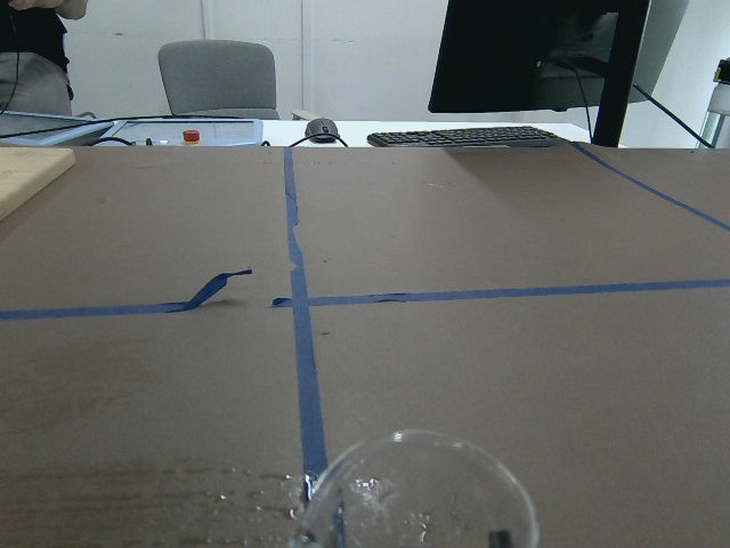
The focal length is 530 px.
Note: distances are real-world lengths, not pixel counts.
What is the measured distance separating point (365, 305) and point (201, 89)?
6.139ft

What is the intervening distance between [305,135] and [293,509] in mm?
1069

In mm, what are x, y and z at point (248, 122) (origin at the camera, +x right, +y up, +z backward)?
(-255, 321, -1135)

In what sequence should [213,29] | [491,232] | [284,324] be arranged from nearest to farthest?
[284,324] < [491,232] < [213,29]

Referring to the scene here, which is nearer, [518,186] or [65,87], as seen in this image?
[518,186]

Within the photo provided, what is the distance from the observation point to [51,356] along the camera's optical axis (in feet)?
0.912

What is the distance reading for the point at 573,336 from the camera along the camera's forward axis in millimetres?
320

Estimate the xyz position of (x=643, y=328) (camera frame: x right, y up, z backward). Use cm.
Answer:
(17.5, -3.5, -33.2)

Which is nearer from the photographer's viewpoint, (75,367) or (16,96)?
(75,367)

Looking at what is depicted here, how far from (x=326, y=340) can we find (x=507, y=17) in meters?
0.621

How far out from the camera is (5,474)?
20.9 cm

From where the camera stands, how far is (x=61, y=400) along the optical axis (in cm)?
24.9

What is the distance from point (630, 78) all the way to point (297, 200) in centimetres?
57.0

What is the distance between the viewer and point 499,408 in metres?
0.259

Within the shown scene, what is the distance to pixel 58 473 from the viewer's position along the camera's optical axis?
0.693 ft

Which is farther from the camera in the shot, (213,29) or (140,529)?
(213,29)

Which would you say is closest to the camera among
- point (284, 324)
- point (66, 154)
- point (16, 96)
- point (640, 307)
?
point (284, 324)

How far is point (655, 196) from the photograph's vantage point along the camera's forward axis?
0.575 m

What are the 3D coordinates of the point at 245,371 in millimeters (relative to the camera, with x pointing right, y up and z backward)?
(-63, -52, -275)

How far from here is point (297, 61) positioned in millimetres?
2406

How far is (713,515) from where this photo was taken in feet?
0.682

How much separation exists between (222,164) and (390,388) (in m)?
0.422

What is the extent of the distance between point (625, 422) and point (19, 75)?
1584 mm
